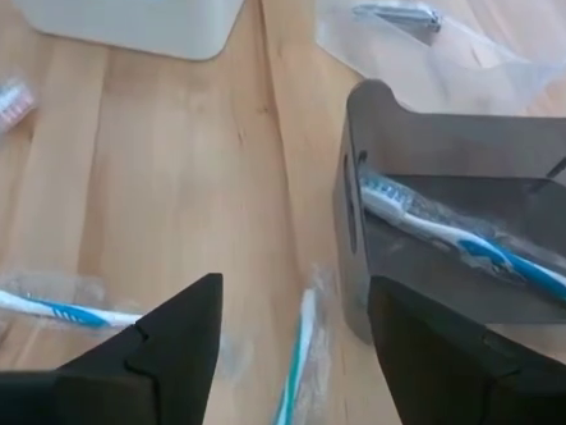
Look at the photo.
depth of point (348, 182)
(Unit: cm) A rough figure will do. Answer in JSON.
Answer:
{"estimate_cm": 24}
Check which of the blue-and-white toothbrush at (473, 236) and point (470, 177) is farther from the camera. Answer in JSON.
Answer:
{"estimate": "point (470, 177)"}
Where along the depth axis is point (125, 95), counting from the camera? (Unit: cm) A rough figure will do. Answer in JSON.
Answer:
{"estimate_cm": 32}
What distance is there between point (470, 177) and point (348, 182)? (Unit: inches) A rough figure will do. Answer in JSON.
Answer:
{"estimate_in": 5}
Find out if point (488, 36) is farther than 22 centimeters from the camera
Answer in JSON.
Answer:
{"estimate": true}
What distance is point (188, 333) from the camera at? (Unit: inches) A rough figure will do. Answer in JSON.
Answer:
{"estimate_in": 3}
